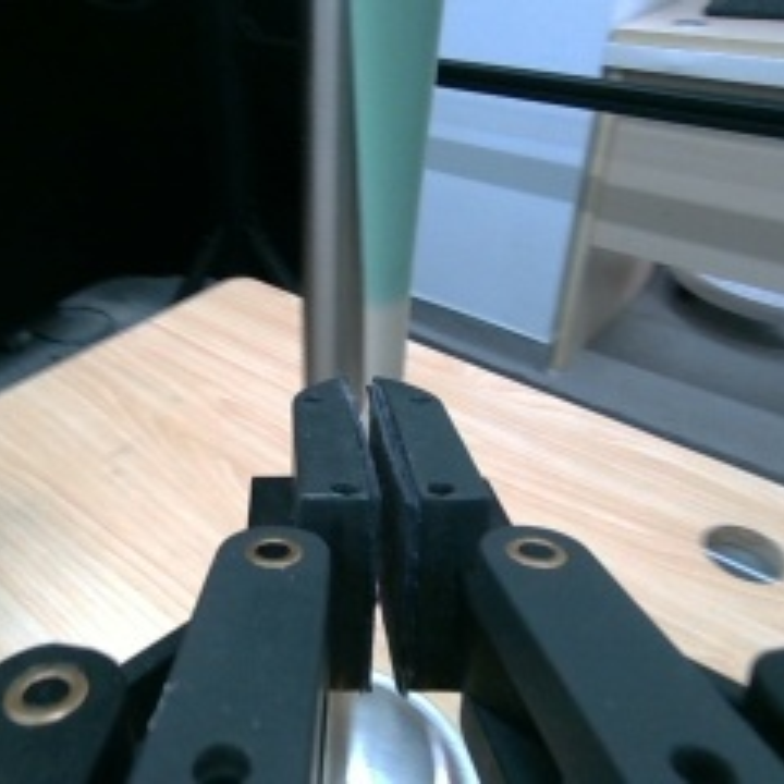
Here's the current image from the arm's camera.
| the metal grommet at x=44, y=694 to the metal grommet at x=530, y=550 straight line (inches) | 2 |
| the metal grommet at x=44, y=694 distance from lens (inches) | 3 |
